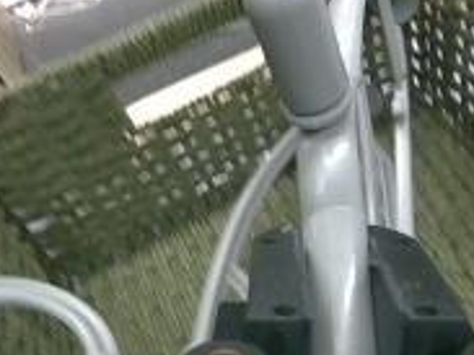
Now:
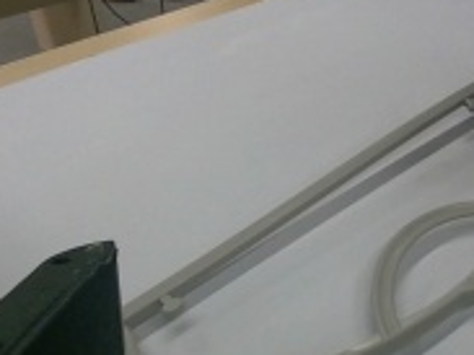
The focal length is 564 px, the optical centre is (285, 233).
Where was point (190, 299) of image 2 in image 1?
out of view
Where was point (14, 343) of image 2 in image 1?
on the gripper
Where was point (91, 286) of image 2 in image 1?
on the gripper
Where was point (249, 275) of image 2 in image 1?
out of view
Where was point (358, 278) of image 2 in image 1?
out of view
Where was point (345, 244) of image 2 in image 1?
out of view
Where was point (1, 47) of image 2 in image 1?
out of view
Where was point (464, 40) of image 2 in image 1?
out of view
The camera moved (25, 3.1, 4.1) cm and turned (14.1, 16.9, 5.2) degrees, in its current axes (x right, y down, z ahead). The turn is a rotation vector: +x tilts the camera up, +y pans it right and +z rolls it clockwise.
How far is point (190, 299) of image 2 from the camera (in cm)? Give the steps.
Match in image 1: out of view, so can't triangulate
Depth by eye ~ 26.2 cm
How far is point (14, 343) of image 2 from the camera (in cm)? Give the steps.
Match in image 1: it moves with the camera, so can't triangulate
Depth by eye ~ 6.7 cm
